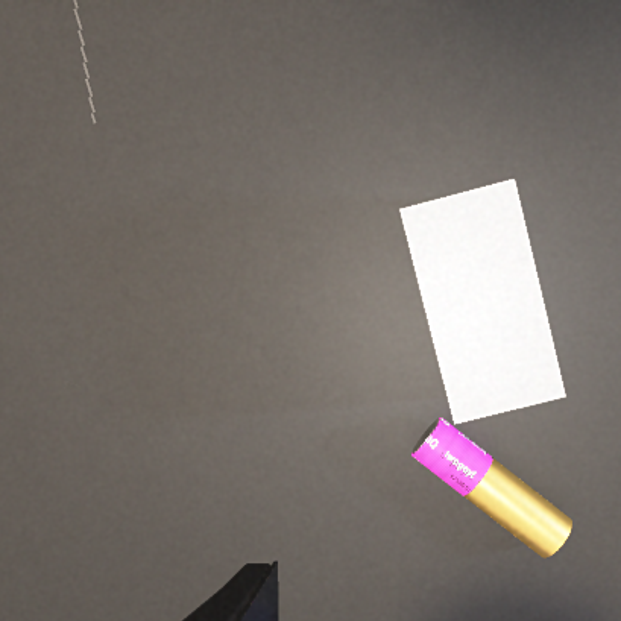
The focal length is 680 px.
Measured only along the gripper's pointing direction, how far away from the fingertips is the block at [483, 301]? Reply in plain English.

Along where the gripper points, the separation between its tips and the block at [483, 301] is 3.7 cm.

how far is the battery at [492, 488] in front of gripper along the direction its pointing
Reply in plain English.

Ignoring sideways offset, the battery at [492, 488] is ahead of the fingertips along the approach axis by 6.4 cm.

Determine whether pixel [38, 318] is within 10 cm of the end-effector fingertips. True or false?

false

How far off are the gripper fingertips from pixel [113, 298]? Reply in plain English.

The distance separating pixel [113, 298] from the fingertips is 14.3 cm.

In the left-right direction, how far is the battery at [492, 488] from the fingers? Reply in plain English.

Laterally, the battery at [492, 488] lies away from the gripper tips by 0.7 cm to the right.

